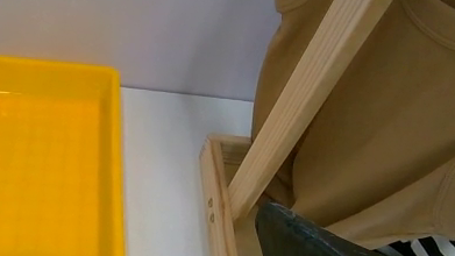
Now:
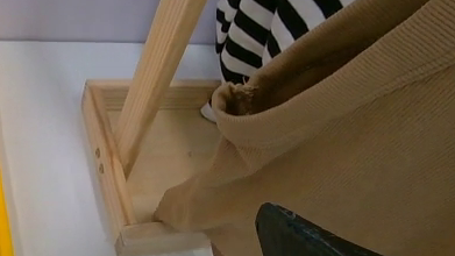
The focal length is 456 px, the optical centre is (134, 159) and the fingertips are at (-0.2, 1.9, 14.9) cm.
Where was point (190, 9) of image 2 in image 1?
[319, 90]
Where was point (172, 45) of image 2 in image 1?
[298, 118]
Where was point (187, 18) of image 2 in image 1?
[315, 97]
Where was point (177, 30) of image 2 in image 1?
[304, 106]
